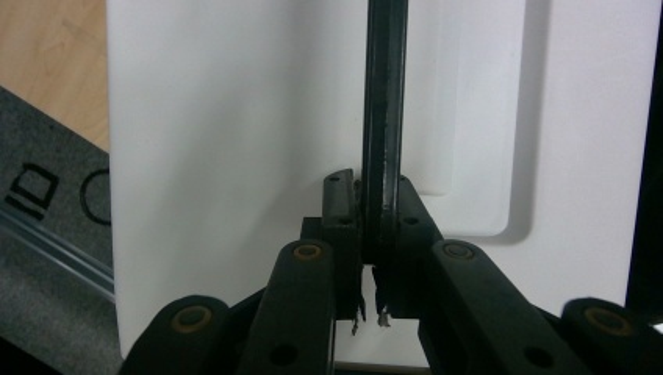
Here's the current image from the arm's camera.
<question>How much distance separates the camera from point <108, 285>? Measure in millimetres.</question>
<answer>I'd say 1031 millimetres.</answer>
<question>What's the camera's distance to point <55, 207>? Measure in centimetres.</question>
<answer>Looks like 99.4 centimetres.</answer>
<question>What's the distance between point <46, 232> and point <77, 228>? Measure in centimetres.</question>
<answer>About 9.7 centimetres, straight-line.</answer>
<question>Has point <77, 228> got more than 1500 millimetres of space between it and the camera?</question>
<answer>Nope.</answer>
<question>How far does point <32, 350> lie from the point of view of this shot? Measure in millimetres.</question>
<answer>It's about 1073 millimetres away.</answer>
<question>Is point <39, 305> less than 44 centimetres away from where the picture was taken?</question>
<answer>Nope.</answer>
